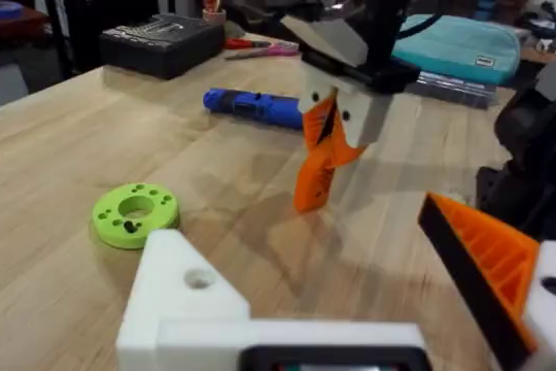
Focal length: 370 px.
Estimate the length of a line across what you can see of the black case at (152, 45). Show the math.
Real span ≈ 26.6 cm
Opposite edges: (100, 45), (223, 45)
Span in pixels = 223 - 100 = 123 px
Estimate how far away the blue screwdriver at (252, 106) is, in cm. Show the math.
Real span ≈ 4.1 cm
Opposite edges: (251, 118), (255, 93)
Span in pixels = √((255 - 251)² + (118 - 93)²) = 25 px
Distance = focal length · real span / span in pixels = 370 · 4.1 / 25 = 60.7 cm
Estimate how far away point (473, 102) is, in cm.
71.3
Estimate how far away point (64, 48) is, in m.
2.55
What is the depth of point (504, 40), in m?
0.70
